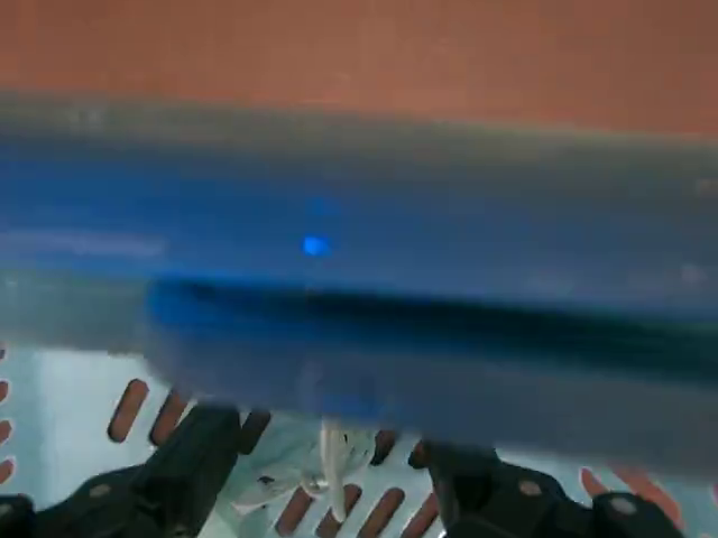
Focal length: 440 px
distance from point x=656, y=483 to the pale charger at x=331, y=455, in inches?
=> 6.2 in.
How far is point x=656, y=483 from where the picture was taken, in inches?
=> 8.2 in.
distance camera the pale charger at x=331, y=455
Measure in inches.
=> 8.1 in.
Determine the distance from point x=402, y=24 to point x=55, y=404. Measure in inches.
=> 9.5 in.
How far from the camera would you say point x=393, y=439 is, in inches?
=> 8.4 in.
